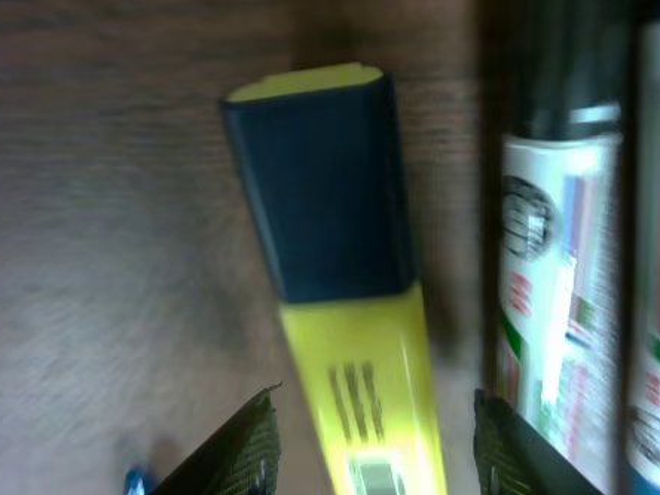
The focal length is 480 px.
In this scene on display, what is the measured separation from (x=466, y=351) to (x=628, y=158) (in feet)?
0.17

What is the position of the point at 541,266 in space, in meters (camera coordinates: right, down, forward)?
(0.034, 0.003, 0.075)

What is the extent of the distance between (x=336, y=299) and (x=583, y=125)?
0.04 meters

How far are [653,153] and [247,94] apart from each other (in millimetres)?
61

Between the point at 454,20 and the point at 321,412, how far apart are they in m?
0.07

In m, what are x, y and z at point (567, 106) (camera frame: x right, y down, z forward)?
(0.034, -0.020, 0.066)

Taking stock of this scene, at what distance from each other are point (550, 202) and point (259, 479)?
66 millimetres

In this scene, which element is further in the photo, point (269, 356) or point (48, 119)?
point (269, 356)

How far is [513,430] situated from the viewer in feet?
0.24

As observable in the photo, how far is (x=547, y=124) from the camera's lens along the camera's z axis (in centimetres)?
6.7

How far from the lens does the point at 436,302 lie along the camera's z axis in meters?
0.10

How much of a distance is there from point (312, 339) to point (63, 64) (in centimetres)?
6.2

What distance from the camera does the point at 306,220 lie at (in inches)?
2.84

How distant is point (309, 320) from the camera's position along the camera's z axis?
81 millimetres

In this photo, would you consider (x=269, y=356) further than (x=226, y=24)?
Yes

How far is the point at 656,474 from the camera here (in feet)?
0.31

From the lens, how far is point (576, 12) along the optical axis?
0.06 metres

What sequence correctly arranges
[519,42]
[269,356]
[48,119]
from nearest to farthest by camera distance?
[519,42] < [48,119] < [269,356]

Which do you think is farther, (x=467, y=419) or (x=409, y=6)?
(x=467, y=419)

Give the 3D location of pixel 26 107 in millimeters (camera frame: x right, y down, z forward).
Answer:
(-52, -24, 89)

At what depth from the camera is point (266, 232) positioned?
0.244 feet

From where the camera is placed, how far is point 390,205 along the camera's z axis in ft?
0.23

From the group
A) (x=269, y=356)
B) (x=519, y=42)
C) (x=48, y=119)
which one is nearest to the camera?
(x=519, y=42)
